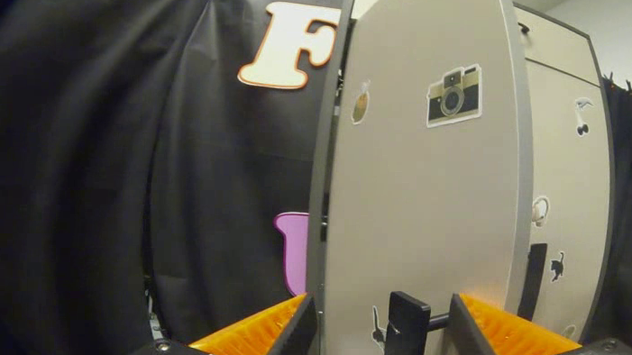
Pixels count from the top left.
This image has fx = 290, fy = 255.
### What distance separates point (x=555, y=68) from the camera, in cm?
33.0 cm

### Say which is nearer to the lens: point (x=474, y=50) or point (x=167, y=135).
Point (x=474, y=50)

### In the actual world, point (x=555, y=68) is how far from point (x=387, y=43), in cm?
34.5 cm

